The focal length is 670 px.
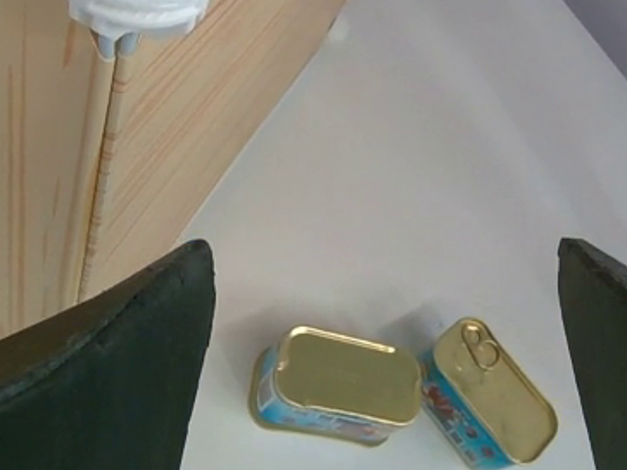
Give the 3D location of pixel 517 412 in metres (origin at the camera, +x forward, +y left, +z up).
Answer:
(0.452, -0.138, -0.119)

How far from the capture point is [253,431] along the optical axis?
439 millimetres

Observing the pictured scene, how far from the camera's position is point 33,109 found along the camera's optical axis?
20.4 centimetres

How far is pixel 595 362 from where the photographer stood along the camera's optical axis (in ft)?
0.389

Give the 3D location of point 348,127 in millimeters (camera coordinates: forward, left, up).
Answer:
(588, -31, 95)

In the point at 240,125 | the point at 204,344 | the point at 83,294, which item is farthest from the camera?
the point at 240,125

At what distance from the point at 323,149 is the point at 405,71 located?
0.145 meters

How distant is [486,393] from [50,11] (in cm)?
37.2

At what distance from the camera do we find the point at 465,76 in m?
0.679

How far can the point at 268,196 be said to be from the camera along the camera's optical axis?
524mm

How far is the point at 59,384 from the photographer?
87mm

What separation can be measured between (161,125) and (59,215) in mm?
47

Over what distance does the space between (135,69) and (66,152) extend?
0.041m

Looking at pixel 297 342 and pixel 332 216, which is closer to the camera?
pixel 297 342

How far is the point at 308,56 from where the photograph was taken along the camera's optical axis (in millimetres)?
577

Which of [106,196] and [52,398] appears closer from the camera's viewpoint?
[52,398]

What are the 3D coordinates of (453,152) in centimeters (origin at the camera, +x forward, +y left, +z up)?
(61.9, -13.2, 7.7)

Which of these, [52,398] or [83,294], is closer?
[52,398]

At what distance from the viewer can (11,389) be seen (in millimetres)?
78

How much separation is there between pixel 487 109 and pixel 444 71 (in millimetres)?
59

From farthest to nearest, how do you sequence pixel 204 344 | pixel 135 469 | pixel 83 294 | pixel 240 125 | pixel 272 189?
pixel 272 189, pixel 240 125, pixel 83 294, pixel 204 344, pixel 135 469

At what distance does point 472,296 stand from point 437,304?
36 mm

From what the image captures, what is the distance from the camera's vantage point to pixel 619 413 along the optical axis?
0.351 feet
